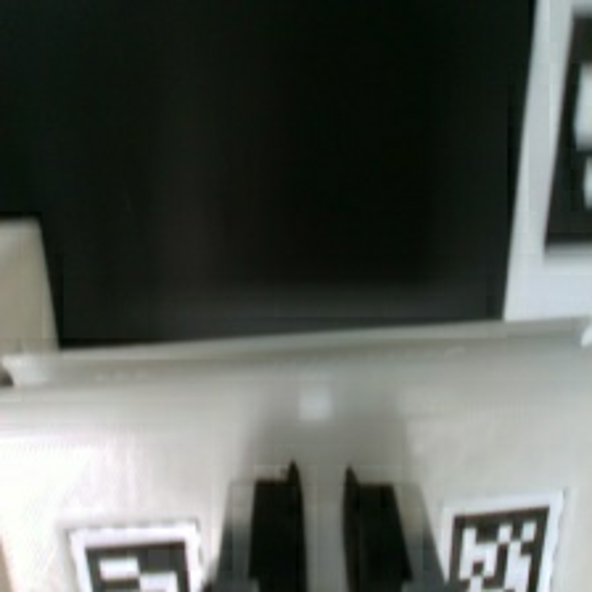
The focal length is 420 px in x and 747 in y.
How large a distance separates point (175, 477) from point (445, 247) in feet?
0.34

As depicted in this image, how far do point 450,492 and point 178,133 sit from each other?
0.10m

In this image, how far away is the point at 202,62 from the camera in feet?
0.43

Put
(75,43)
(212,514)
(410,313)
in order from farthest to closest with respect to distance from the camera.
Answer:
(410,313) > (75,43) > (212,514)

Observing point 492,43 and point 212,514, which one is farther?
point 492,43

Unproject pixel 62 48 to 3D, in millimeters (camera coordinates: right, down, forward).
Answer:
(-74, -42, 130)

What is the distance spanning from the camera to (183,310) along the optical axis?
0.488 ft

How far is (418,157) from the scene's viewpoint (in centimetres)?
14.0

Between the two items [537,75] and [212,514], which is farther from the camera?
[537,75]

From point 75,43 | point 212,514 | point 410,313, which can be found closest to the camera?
point 212,514

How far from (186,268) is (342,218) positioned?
0.06 meters

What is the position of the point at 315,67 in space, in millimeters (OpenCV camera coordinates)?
(5, -40, 133)

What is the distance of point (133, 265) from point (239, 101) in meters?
0.05

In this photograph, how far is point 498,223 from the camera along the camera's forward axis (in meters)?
0.14

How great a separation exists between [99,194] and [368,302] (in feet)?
0.31

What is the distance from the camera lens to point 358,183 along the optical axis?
14.1cm

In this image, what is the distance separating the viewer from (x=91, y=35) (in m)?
0.13

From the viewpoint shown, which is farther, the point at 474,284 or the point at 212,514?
the point at 474,284

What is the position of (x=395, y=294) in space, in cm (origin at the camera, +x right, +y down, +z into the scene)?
(3.4, 0.1, 15.0)

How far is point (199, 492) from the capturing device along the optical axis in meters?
0.08

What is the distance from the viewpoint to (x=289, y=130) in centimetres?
13.7

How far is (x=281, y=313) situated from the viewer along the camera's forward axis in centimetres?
15.0

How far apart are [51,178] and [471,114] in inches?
5.44
